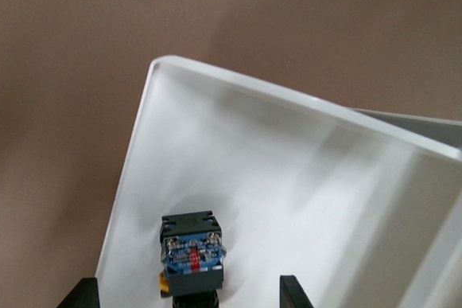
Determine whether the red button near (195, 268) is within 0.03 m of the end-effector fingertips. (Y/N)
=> Y
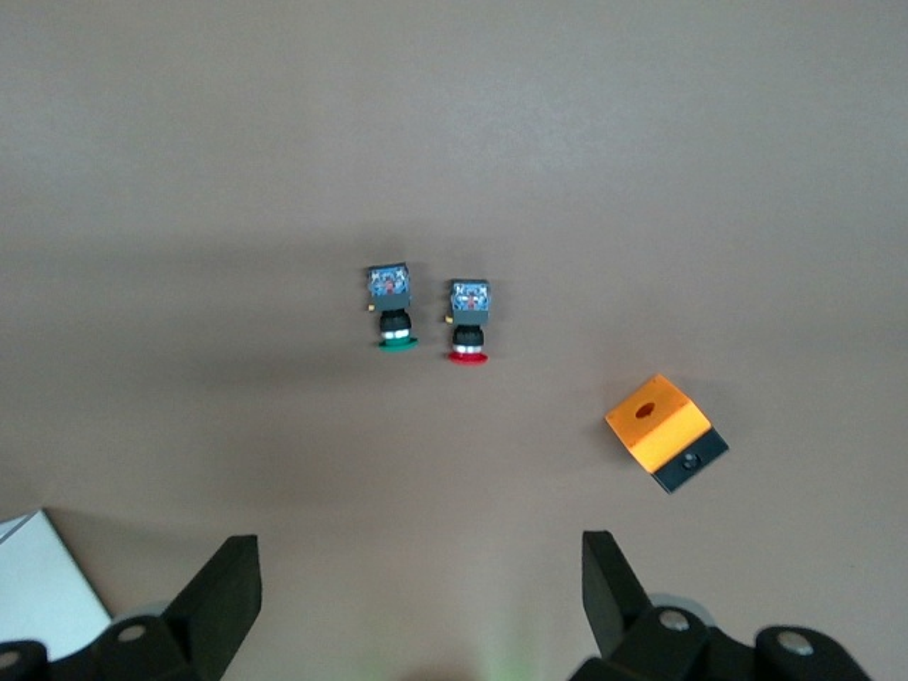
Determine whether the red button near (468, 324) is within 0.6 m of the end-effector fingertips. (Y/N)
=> Y
